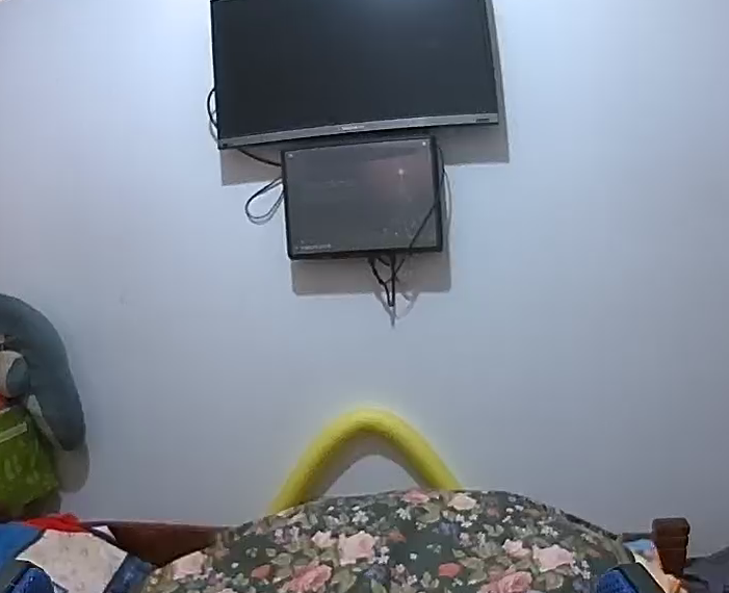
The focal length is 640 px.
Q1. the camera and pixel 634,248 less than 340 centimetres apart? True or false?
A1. True

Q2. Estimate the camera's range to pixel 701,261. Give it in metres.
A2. About 1.543 metres

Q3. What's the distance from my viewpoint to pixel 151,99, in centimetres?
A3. About 174.5 centimetres

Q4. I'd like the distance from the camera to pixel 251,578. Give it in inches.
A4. About 31.1 inches

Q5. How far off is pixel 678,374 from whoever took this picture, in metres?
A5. About 1.574 metres

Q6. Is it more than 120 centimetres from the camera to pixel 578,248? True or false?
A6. True

